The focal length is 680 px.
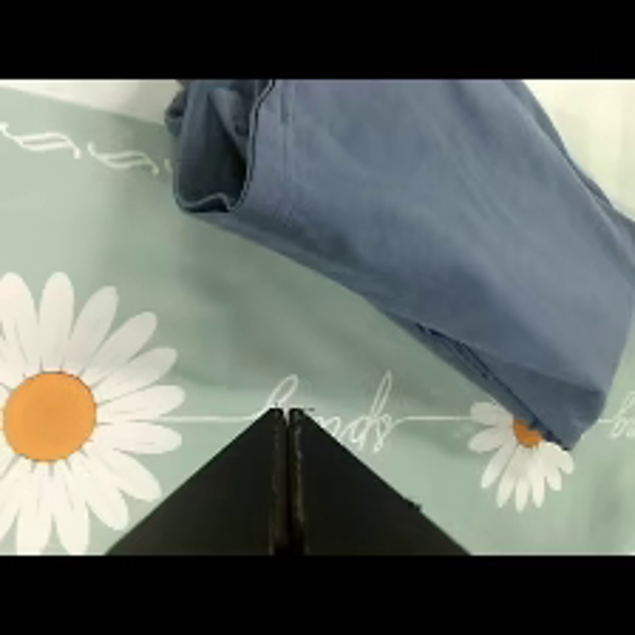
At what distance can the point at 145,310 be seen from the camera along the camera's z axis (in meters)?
0.304

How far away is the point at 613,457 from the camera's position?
0.513 metres

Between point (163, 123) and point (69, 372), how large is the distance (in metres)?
0.118

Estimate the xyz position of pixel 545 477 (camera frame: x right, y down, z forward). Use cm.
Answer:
(17.2, 10.3, 46.9)

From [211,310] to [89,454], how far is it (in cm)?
8.5

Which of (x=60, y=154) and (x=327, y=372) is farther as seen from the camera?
(x=327, y=372)

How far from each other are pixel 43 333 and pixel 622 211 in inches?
16.40

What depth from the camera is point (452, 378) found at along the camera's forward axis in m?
0.414

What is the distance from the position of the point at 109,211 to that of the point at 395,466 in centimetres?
21.3

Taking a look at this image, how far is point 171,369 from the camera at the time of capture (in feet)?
1.022

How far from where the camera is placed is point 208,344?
32.1 cm

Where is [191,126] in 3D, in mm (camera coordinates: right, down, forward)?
(-46, -90, 303)

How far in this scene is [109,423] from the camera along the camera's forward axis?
296mm

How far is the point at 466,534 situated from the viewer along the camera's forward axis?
16.80 inches

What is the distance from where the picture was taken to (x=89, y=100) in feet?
0.943

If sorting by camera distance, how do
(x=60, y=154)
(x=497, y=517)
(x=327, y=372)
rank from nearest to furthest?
(x=60, y=154), (x=327, y=372), (x=497, y=517)

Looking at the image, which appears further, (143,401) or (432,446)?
(432,446)

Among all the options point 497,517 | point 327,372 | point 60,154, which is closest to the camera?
point 60,154

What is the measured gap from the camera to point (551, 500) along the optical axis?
47.4cm

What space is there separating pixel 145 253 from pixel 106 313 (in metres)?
0.032

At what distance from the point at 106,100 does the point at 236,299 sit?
106mm

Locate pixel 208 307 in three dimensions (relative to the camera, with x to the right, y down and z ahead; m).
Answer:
(-0.041, -0.010, 0.321)

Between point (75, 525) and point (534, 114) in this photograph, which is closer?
point (75, 525)
